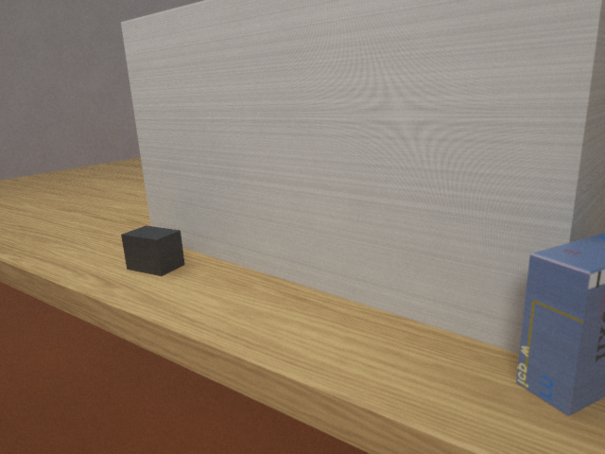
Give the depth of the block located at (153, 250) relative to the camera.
386 mm
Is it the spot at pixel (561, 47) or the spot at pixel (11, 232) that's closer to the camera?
the spot at pixel (561, 47)
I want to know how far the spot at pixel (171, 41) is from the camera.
392 mm
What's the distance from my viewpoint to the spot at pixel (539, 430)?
200 mm
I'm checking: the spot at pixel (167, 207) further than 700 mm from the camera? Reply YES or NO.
NO
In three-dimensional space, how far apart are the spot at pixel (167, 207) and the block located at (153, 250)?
87 mm
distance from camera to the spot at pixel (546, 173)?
225 mm
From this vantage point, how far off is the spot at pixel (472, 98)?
239 mm
